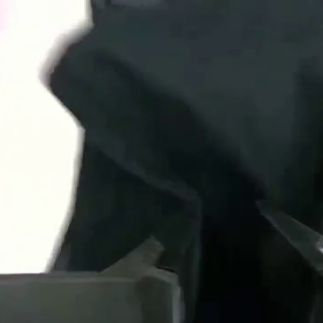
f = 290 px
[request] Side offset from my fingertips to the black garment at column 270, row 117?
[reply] Maybe 0.020 m to the right.
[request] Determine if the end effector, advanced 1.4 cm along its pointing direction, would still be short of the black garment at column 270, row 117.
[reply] yep
